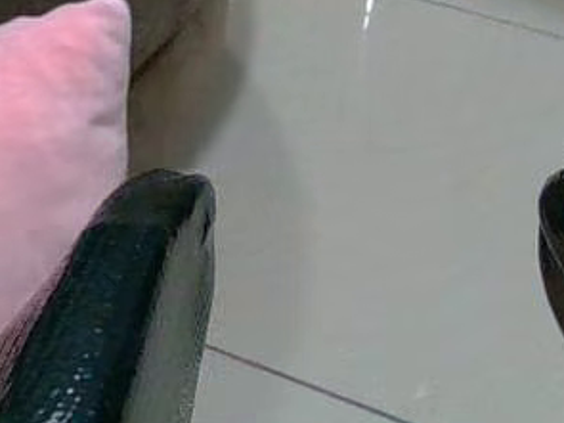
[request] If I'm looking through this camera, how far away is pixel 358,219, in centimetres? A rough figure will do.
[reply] roughly 71 cm
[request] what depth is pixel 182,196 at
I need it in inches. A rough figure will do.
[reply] roughly 3 in
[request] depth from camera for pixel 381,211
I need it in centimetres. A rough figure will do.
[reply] roughly 72 cm
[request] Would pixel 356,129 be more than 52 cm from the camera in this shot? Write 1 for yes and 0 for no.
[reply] 1
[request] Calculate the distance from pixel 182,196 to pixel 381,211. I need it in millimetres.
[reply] roughly 642 mm
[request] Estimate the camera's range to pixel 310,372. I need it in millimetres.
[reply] roughly 611 mm
